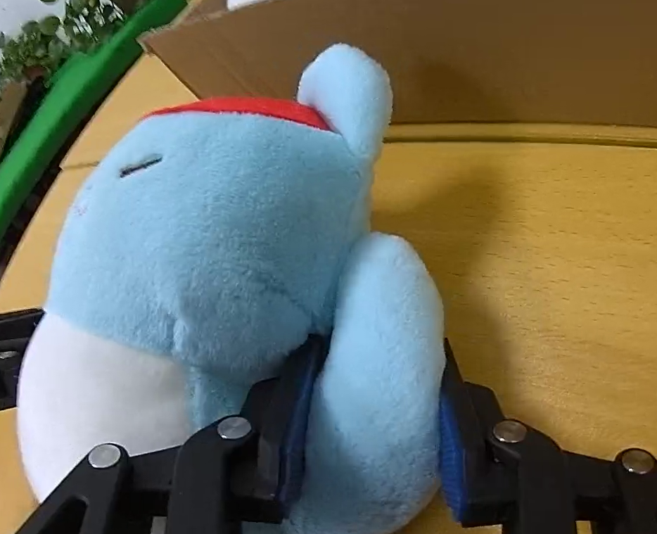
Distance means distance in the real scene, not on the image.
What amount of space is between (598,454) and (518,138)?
0.446ft

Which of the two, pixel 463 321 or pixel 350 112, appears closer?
pixel 350 112

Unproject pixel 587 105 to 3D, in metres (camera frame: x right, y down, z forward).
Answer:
(0.107, -0.066, 0.147)

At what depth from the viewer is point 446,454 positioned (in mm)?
79

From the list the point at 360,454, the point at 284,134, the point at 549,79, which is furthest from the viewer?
the point at 549,79

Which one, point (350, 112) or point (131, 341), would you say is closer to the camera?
point (131, 341)

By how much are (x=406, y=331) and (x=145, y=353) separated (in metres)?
0.059

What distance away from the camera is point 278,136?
106 mm

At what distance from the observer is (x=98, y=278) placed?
0.094 metres

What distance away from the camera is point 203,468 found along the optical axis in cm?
6.7

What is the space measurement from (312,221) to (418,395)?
0.049 m

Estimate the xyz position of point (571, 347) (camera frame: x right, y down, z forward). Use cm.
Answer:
(8.0, 2.9, 12.6)

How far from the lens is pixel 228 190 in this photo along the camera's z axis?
0.098 meters

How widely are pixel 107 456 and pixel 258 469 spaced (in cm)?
3.0

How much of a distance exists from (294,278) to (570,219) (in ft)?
0.361

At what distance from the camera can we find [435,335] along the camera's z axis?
98mm

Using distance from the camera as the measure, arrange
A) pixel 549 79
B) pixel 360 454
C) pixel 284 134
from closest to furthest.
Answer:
1. pixel 360 454
2. pixel 284 134
3. pixel 549 79

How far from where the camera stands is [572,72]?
0.135 meters

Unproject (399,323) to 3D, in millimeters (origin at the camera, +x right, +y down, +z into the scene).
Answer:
(16, 13, 96)

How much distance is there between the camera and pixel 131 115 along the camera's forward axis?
0.415 meters

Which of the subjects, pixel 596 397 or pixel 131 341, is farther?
pixel 596 397

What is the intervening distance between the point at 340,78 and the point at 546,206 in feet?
0.312

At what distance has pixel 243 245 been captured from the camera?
9.6cm
